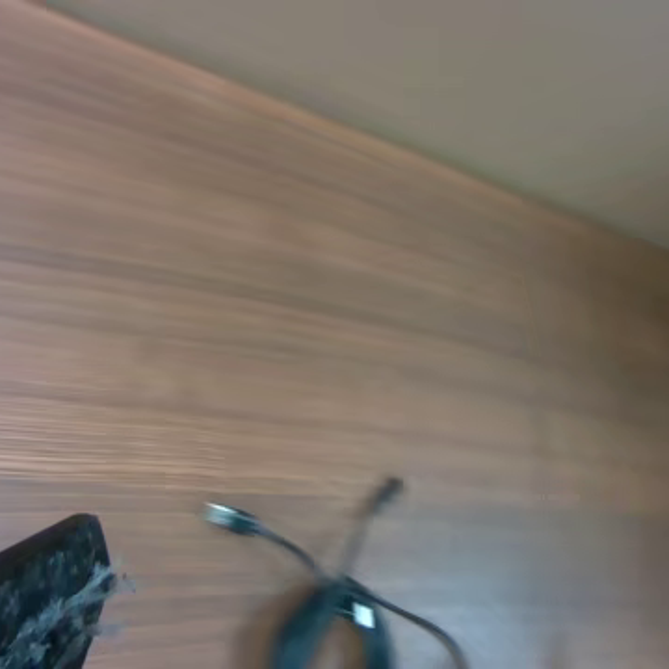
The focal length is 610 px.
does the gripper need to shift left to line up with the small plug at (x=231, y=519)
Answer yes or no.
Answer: Yes
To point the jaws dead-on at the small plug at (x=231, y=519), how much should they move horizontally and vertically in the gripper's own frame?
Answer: Left 115 mm, down 214 mm.
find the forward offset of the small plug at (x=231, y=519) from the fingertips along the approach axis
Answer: Roughly 235 mm.
